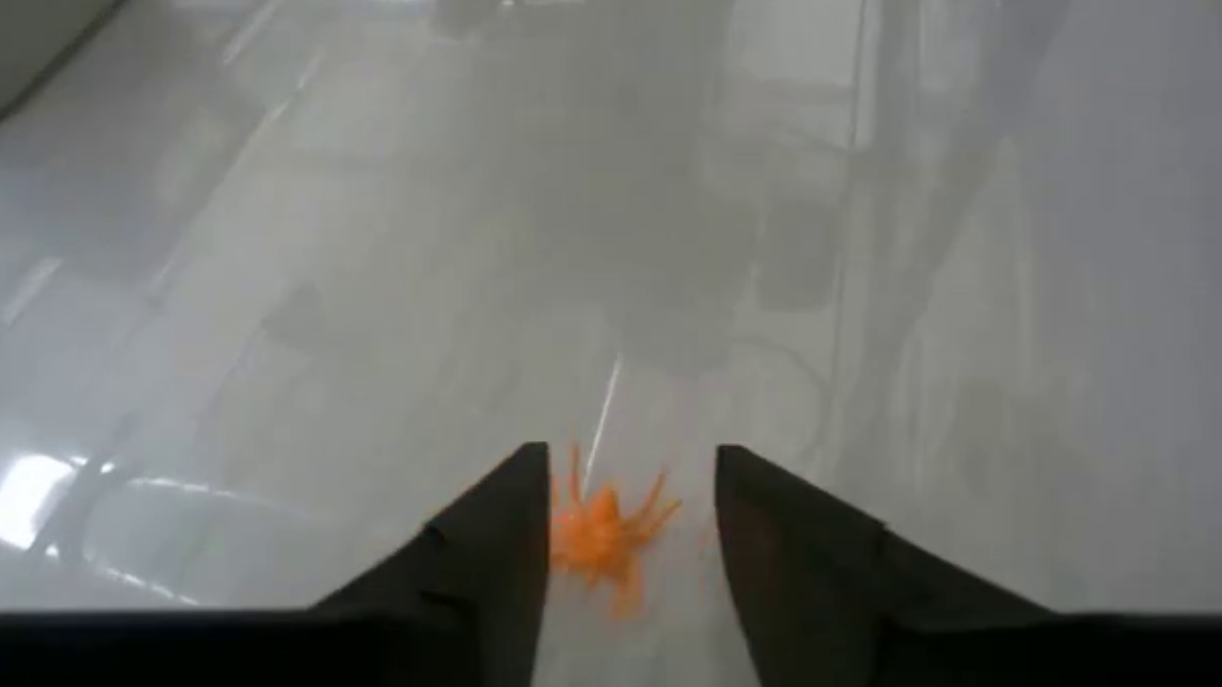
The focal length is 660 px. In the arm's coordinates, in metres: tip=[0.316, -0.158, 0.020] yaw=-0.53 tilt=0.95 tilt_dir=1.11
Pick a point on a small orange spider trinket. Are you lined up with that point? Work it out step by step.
Small orange spider trinket: pixel (605, 534)
Going straight down, the gripper lands at: (637, 528)
Offset right in the picture: about -0.006 m
Offset up in the picture: about -0.001 m
Picture right, in the arm's axes = (cos(yaw), sin(yaw)) = (cos(-0.53), sin(-0.53)) = (0.863, -0.506)
Picture up, in the arm's axes = (-sin(yaw), cos(yaw)) = (0.506, 0.863)
Move = offset right * picture right + offset up * picture up = -0.006 * (0.863, -0.506) + (-0.001) * (0.506, 0.863) = (-0.006, 0.002) m
New position = tip + move = (0.316, -0.158) + (-0.006, 0.002) = (0.310, -0.156) m
Distance to move = sqrt((-0.006)^2 + 0.002^2) = 0.006 m
Lined up (within 0.02 m)? 0.006 < 0.02, so yes
